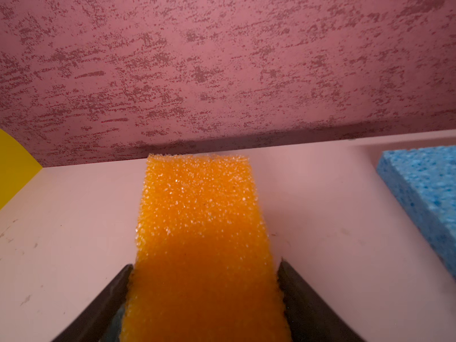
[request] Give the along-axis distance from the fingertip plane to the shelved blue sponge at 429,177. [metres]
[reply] 0.037 m forward.
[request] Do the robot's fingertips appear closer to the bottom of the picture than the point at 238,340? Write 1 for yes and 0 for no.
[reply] 0.
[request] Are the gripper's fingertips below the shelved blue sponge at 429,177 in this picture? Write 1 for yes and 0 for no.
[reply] 1.
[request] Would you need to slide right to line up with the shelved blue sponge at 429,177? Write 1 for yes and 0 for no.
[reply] 1
